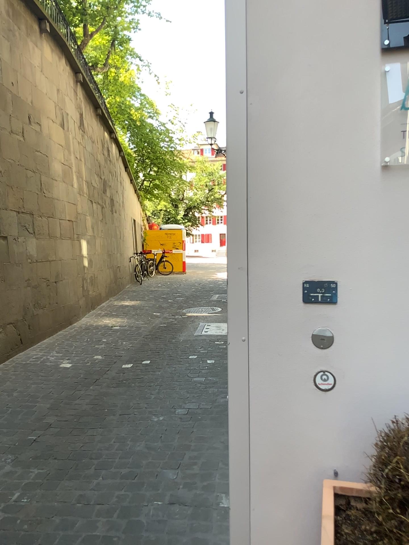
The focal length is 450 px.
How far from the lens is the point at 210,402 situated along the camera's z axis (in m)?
3.48

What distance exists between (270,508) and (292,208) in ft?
3.38

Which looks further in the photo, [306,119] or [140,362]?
[140,362]

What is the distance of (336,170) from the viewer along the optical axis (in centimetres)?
145

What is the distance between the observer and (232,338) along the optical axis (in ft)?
5.14

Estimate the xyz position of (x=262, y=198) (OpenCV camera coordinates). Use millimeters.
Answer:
(190, -244, 1516)

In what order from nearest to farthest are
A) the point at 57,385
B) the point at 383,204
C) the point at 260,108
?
the point at 383,204
the point at 260,108
the point at 57,385

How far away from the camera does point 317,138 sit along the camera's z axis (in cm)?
146

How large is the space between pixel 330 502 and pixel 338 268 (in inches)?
27.2

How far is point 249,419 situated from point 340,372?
35 centimetres

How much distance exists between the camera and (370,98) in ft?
4.61

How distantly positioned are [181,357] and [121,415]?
5.08 feet

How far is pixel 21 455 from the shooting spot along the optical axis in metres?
2.78

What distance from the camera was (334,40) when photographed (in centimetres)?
142

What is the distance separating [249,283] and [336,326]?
0.32 m

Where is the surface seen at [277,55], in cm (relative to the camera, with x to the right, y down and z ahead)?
(23, -70, 148)

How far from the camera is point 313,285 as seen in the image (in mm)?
1481

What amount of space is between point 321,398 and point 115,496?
137cm

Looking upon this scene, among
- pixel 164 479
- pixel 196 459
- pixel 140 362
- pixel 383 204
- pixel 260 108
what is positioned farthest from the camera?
pixel 140 362

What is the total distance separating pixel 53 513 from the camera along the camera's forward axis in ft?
7.21

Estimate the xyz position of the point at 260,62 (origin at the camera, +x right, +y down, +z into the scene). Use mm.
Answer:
(180, -691, 1495)

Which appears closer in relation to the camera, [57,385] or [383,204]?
[383,204]

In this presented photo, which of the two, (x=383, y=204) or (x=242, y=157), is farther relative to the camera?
(x=242, y=157)
